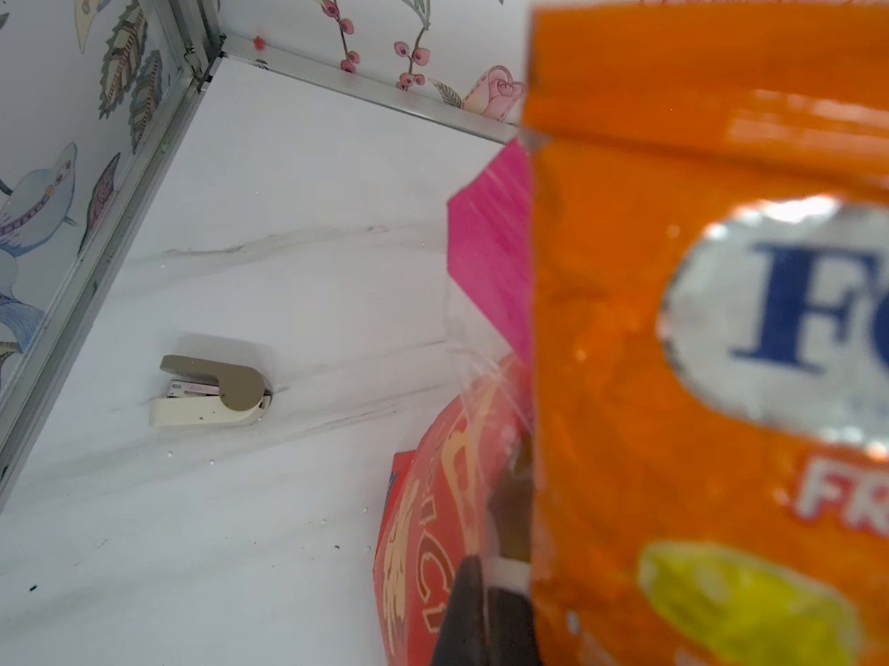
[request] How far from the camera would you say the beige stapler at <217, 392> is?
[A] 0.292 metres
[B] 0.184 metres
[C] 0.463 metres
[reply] A
